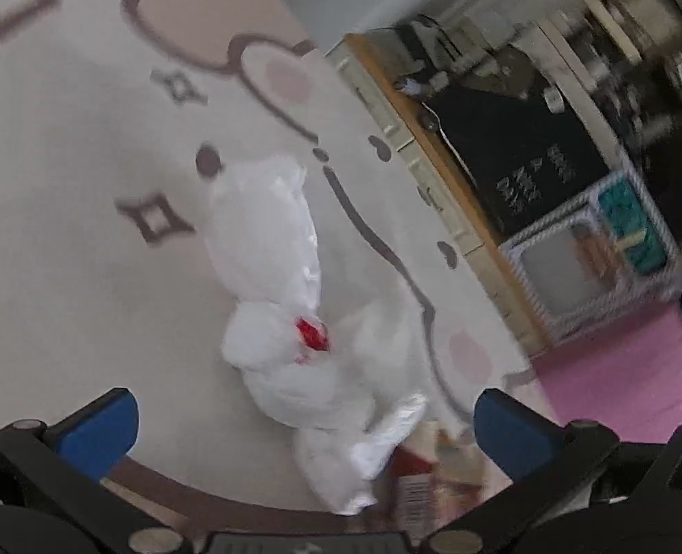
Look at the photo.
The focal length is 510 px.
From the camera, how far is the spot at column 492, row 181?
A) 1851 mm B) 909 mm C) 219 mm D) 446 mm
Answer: A
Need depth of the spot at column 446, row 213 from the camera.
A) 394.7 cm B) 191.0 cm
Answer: B
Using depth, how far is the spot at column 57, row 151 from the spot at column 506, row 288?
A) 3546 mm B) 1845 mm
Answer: B
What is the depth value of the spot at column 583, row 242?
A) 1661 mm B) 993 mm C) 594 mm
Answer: A
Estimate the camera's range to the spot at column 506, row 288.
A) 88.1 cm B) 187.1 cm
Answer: B
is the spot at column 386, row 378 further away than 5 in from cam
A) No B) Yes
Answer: B
